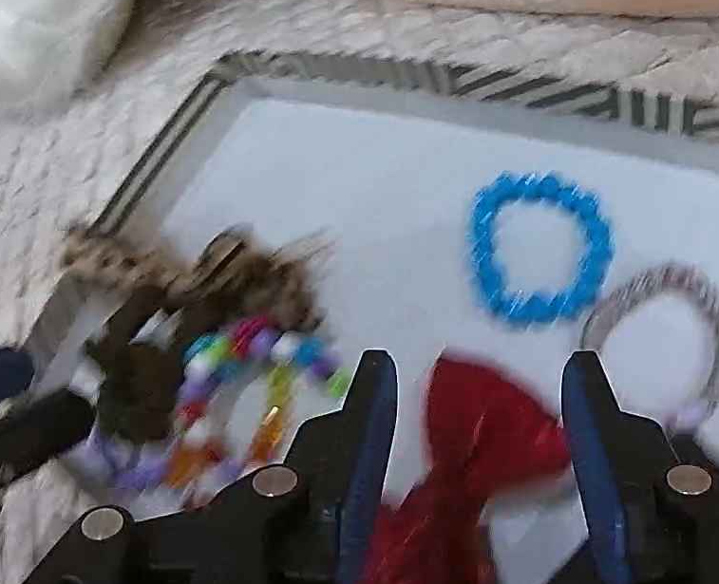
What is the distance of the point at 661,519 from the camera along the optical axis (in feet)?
0.226

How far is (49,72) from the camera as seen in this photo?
1.376 ft

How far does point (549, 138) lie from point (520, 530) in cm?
16.0

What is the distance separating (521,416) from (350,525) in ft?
0.356

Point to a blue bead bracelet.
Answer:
(541,251)

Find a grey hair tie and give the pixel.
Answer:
(670, 336)

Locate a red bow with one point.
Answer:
(475, 460)

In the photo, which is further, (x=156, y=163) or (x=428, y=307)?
(x=156, y=163)

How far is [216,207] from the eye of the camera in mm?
300

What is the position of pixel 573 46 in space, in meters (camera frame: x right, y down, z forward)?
(0.108, -0.126, 0.268)

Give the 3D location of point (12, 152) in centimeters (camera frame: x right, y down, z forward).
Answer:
(-32.8, -11.4, 46.5)

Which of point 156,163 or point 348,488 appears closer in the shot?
point 348,488

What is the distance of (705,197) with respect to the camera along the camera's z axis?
19.7 cm

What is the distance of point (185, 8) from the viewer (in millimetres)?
479

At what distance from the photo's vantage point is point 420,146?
0.264 metres

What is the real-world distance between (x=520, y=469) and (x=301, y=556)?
102 mm

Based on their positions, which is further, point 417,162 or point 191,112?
point 191,112

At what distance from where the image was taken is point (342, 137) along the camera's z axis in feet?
0.944

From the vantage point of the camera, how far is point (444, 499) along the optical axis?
0.167 m

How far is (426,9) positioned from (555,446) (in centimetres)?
28.5
